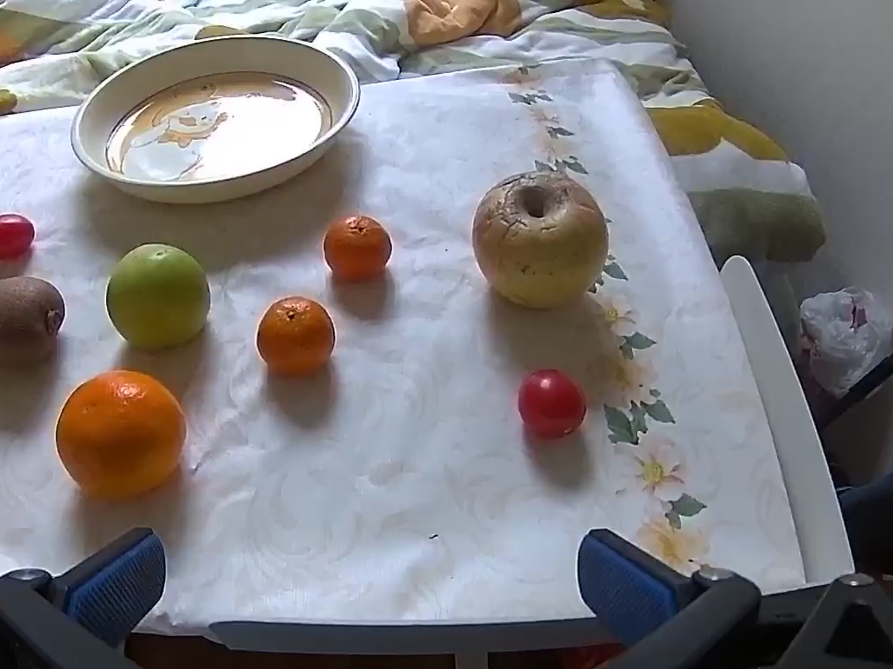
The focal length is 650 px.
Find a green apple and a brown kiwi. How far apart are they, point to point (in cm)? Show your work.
Green apple: at (156, 288), depth ≈ 29.1 cm
Brown kiwi: at (7, 327), depth ≈ 28.5 cm
Gap in the image plane ≈ 8.1 cm
Depth gap = 29.1 − 28.5 = 0.6 cm
Distance = √(gap in the image plane² + depth gap²) = √(8.1² + 0.6²) = 8.1 cm
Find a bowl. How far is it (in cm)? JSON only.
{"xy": [229, 115], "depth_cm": 42.3}
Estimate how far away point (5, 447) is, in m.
0.283
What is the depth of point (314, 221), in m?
0.369
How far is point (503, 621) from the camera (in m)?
0.239
